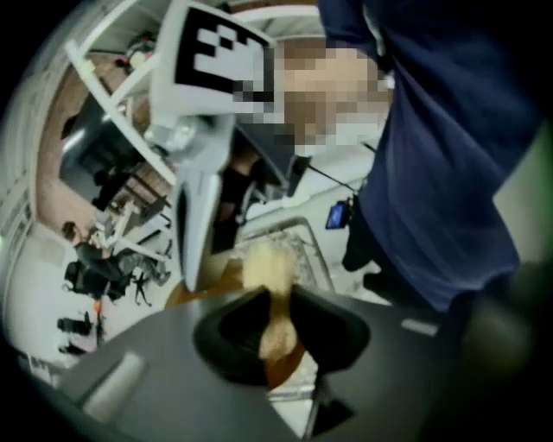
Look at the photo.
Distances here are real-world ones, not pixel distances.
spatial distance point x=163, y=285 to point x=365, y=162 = 101 in
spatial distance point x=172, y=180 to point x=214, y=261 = 35 in
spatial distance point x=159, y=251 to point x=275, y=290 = 88 in
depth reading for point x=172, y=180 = 27 in
